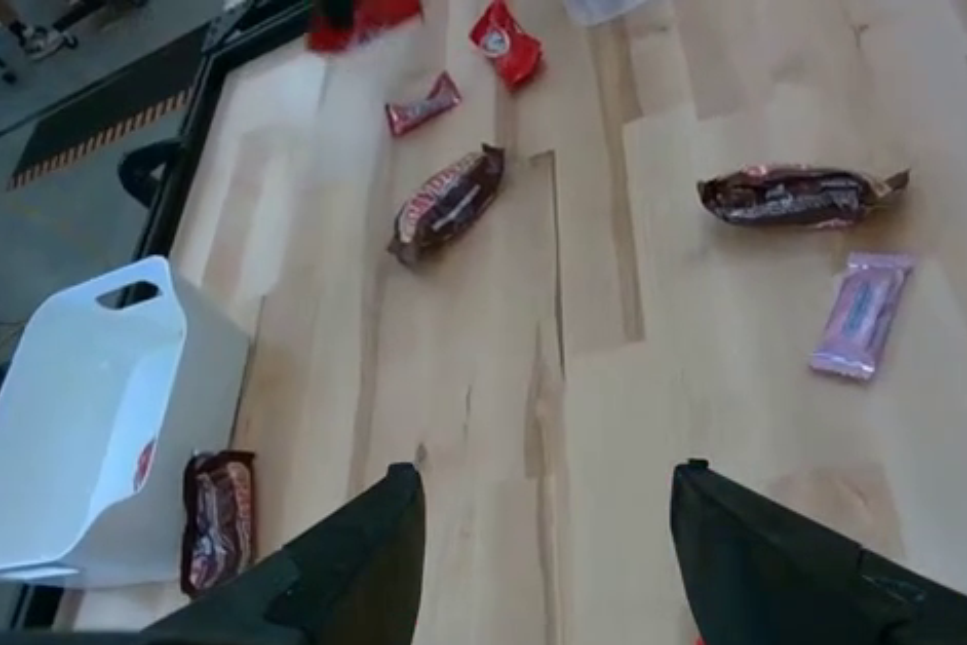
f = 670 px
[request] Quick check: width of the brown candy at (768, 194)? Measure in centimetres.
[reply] roughly 2.7 centimetres
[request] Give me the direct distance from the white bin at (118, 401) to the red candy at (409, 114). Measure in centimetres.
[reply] Around 30.9 centimetres, point to point.
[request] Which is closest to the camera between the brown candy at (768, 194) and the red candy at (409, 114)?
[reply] The brown candy is nearer the lens.
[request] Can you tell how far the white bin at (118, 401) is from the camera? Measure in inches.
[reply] The white bin at (118, 401) sits about 19.6 inches away.
